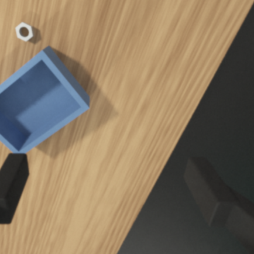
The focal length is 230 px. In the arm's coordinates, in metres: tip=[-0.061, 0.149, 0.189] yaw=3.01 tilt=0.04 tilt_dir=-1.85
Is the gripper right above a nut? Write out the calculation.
Nut: pixel (20, 33)
Going straight down, the gripper lands at: (97, 72)
Offset right in the image ≈ -0.099 m
Offset up in the image ≈ 0.047 m
Image right, in the arm's axes = (cos(yaw), sin(yaw)) = (cos(3.01), sin(3.01)) = (-0.991, 0.131)
Image up, in the arm's axes = (-sin(yaw), cos(yaw)) = (-0.131, -0.991)
Move = offset right × image right + offset up × image up = -0.099 × (-0.991, 0.131) + 0.047 × (-0.131, -0.991) = (0.092, -0.060) m
Target = tip + move = (-0.061, 0.149) + (0.092, -0.060) = (0.031, 0.089) m
Length of the move = √(0.092² + (-0.060)²) = 0.110 m
Lined up (within 0.02 m)? 0.110 ≥ 0.02, so no
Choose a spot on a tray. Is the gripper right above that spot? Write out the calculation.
Tray: pixel (33, 103)
Going straight down, the gripper lands at: (97, 72)
Offset right in the image ≈ -0.093 m
Offset up in the image ≈ -0.048 m
Image right, in the arm's axes = (cos(yaw), sin(yaw)) = (cos(3.01), sin(3.01)) = (-0.991, 0.131)
Image up, in the arm's axes = (-sin(yaw), cos(yaw)) = (-0.131, -0.991)
Move = offset right × image right + offset up × image up = -0.093 × (-0.991, 0.131) + (-0.048) × (-0.131, -0.991) = (0.098, 0.035) m
Target = tip + move = (-0.061, 0.149) + (0.098, 0.035) = (0.037, 0.184) m
Length of the move = √(0.098² + 0.035²) = 0.104 m
Lined up (within 0.02 m)? 0.104 ≥ 0.02, so no
